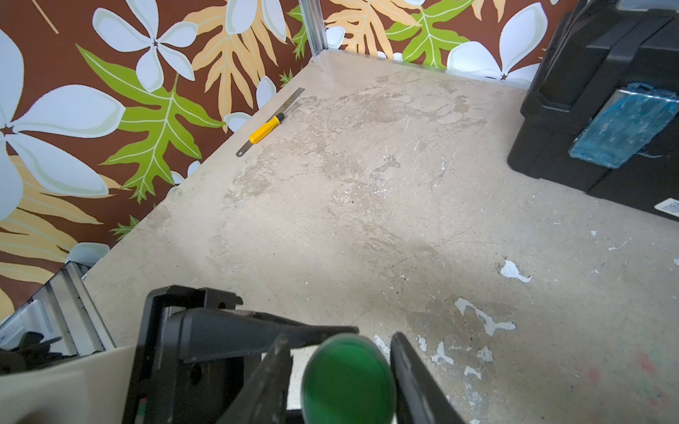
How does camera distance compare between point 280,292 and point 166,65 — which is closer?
point 280,292

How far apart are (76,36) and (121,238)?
0.331m

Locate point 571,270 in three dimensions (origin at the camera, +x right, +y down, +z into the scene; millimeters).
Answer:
(272, 64, 276)

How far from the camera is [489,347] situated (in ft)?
0.842

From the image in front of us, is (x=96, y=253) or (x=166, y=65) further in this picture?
(x=96, y=253)

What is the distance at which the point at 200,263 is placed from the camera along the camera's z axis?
384 millimetres

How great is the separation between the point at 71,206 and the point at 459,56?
77.9cm

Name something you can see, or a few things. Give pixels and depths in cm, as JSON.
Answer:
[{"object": "green lid", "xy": [349, 378], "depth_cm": 8.1}, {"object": "yellow-handled screwdriver", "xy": [265, 129], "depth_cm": 50.1}]

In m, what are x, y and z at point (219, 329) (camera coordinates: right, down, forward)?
(-0.056, 0.052, 0.111)

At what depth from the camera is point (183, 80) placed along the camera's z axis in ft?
1.514

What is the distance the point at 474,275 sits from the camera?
295 millimetres

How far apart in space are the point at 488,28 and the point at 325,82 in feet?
1.095

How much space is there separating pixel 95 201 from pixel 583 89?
27.98 inches

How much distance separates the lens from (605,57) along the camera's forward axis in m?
0.211

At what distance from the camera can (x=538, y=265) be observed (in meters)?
0.286

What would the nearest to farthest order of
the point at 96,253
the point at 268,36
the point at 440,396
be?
the point at 440,396
the point at 96,253
the point at 268,36

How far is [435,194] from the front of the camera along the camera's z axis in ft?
1.182

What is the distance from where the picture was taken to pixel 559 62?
24.1 centimetres
